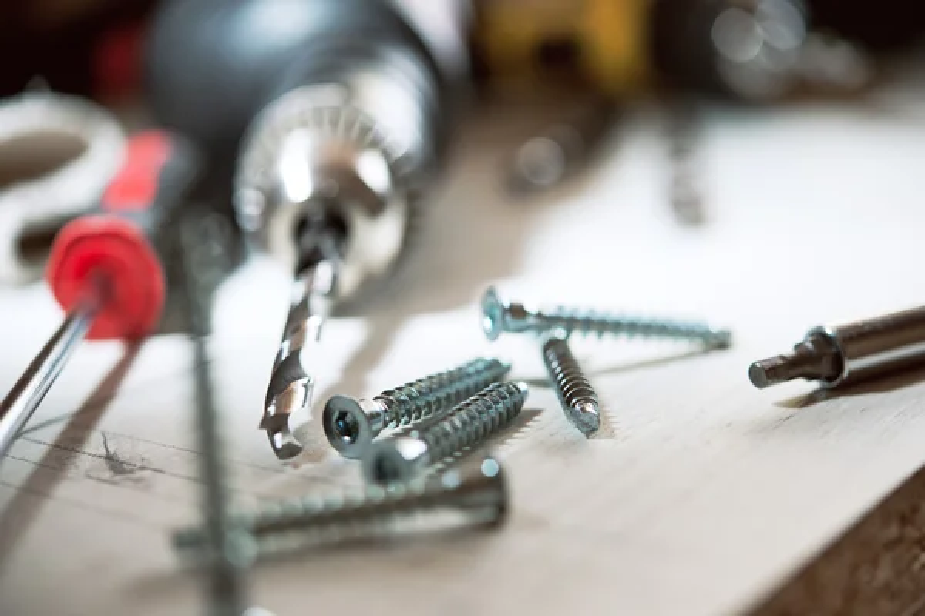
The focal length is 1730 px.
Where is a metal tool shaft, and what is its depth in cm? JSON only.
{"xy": [298, 356], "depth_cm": 31.0}
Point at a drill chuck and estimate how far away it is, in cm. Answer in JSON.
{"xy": [343, 164], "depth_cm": 35.0}
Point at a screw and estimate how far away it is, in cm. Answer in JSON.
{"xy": [372, 507], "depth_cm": 25.8}
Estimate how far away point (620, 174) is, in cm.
45.5
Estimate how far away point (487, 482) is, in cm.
26.4
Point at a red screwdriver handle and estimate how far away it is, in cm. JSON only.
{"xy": [127, 239], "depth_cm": 34.0}
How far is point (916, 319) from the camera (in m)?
0.30
